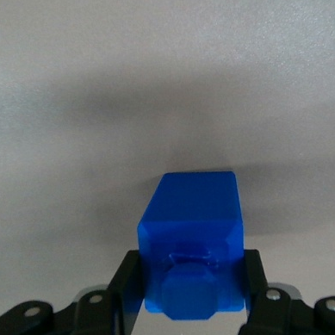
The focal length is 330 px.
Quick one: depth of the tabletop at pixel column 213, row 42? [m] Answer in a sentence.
The depth of the tabletop at pixel column 213, row 42 is 0.189 m.
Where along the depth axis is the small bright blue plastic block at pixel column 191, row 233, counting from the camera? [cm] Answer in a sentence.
From the viewpoint of this photo, the small bright blue plastic block at pixel column 191, row 233 is 13.5 cm away.
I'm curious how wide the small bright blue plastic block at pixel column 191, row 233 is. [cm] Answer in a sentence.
A gripper closing on the small bright blue plastic block at pixel column 191, row 233 needs an opening of about 4.3 cm.
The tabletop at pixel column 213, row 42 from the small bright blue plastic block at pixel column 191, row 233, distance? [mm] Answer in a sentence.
The distance of the tabletop at pixel column 213, row 42 from the small bright blue plastic block at pixel column 191, row 233 is about 110 mm.
